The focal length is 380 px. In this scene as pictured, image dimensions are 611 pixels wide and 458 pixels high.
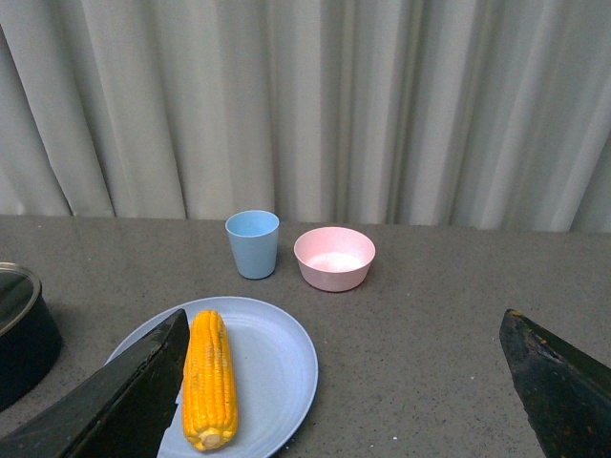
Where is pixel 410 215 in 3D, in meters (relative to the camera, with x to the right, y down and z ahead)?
(0.200, -0.035, 0.729)

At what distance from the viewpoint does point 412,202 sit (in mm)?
713

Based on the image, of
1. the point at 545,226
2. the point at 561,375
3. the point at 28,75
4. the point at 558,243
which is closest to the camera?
the point at 561,375

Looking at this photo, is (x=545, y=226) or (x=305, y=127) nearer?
(x=305, y=127)

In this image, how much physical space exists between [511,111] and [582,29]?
0.141m

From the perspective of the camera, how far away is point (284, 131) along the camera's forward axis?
0.662 m

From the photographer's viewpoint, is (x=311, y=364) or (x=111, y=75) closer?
(x=311, y=364)

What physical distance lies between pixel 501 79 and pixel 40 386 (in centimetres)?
75.8

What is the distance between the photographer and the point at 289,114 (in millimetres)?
645

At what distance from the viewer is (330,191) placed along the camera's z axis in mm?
709

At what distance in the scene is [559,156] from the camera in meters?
0.650

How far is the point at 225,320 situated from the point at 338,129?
38.3cm

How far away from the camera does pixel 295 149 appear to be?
2.193ft

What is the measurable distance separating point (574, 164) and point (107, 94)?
2.540 ft

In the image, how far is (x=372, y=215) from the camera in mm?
721

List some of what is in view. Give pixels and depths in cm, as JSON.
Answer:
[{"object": "pale curtain", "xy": [382, 105], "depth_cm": 61.9}]

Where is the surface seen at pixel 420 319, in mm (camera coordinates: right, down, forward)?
(149, 111, 493)

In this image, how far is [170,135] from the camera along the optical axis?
66.0 centimetres
